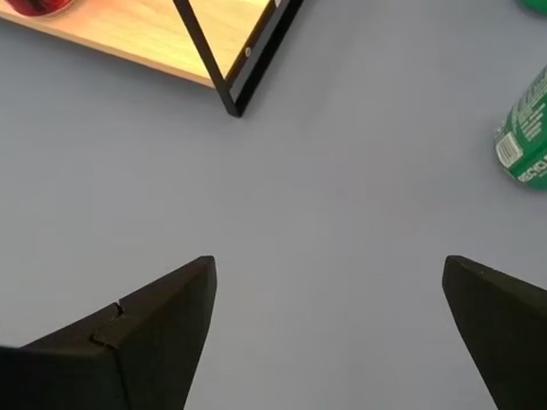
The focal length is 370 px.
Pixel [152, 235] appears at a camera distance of 0.28 m.
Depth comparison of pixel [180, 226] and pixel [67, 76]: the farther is pixel [67, 76].
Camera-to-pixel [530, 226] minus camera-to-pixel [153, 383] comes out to 0.17 m.
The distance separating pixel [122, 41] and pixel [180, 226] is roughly 0.14 m.
